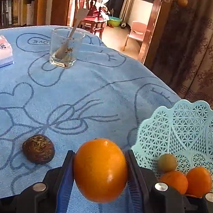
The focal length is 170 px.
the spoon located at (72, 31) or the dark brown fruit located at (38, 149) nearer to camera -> The closer one is the dark brown fruit.
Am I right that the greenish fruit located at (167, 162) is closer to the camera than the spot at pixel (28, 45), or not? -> Yep
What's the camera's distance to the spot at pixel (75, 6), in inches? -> Close to 90.8 in.
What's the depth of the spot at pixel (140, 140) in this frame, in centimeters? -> Estimated at 20.1 cm.
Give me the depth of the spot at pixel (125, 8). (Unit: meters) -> Looks like 3.922 m.
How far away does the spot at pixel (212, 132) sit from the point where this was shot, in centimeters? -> That's 23.5 cm.
